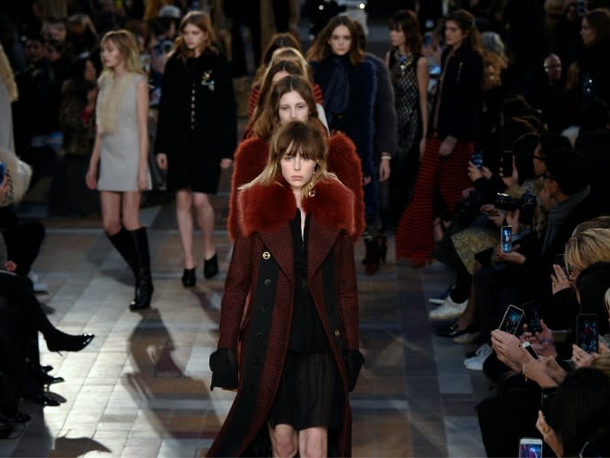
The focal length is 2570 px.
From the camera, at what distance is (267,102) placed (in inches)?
583

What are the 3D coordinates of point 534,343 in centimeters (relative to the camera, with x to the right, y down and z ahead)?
(111, 56, 1252)

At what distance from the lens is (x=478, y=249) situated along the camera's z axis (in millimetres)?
17224

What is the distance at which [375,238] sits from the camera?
20.5 meters

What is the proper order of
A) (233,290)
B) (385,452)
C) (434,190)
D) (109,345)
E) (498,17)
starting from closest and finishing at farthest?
(233,290)
(385,452)
(109,345)
(434,190)
(498,17)

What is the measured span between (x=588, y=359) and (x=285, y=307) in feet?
4.78

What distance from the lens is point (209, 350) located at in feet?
56.4

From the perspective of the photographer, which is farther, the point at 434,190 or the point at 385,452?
the point at 434,190

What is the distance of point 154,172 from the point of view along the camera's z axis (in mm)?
19308

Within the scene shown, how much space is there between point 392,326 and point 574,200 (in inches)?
137

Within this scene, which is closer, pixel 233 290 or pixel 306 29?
pixel 233 290

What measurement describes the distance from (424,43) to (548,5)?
2.54m

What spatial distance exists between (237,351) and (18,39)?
1792 centimetres

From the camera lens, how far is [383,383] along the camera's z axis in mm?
16065

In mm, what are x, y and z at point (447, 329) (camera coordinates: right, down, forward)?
(978, 691, 17692)

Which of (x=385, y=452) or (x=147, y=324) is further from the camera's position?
(x=147, y=324)

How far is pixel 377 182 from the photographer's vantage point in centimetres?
1974

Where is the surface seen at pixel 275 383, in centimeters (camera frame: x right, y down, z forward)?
(-13, 68, 1139)

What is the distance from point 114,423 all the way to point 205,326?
3.37 m

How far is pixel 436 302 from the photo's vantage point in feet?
62.4

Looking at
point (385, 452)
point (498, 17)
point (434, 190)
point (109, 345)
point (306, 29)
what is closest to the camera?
point (385, 452)

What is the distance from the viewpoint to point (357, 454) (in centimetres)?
1394

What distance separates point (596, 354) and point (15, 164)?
897cm
